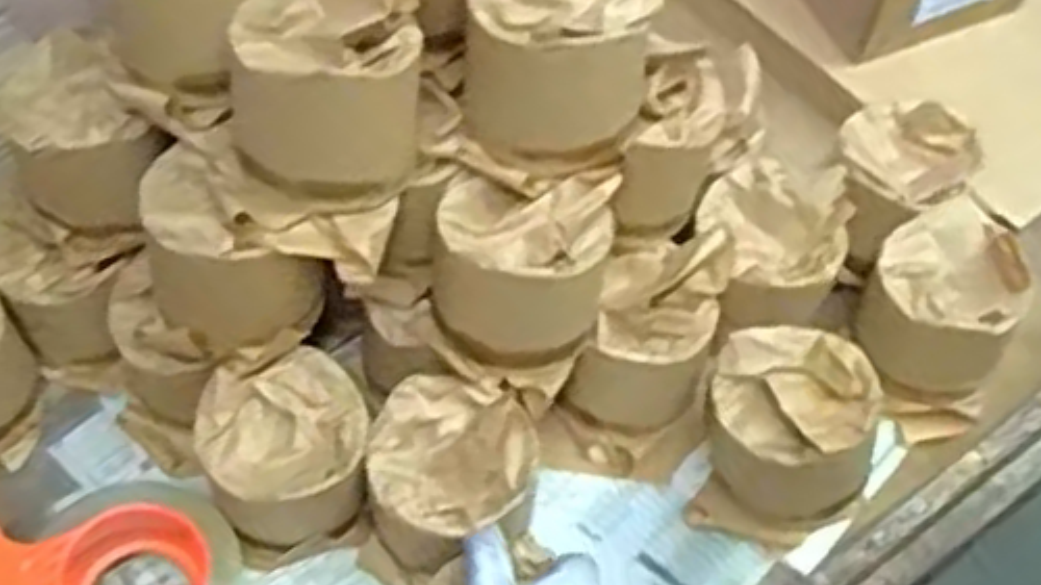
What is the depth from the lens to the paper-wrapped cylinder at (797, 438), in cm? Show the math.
Edges: (806, 326), (770, 549)
Actual span parallel to the image plane ≈ 13.4 cm
Span in pixels = √((806 − 770)² + (549 − 326)²) = 226 px
Focal length ≈ 1320 px
Depth = focal length × actual span ÷ span in pixels = 1320 × 13.4 ÷ 226 = 78.3 cm
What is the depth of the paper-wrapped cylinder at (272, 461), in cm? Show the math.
Edges: (292, 348), (292, 551)
Actual span parallel to the image plane ≈ 11.7 cm
Span in pixels = 551 − 348 = 203 px
Depth = focal length × actual span ÷ span in pixels = 1320 × 11.7 ÷ 203 = 76.1 cm
